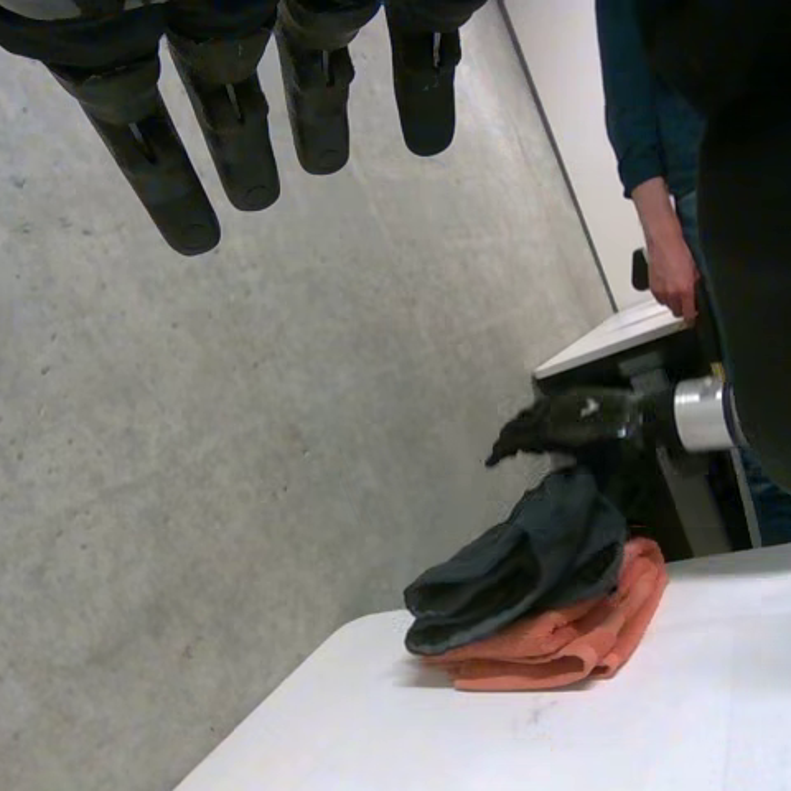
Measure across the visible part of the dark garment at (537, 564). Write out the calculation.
True span: about 22.8 cm
Endpoints: (424, 653), (612, 506)
Span in pixels = sqrt((612 - 424)^2 + (653 - 506)^2) = 239 px
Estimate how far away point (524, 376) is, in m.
1.727
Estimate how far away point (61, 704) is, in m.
0.592
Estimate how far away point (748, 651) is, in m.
0.502
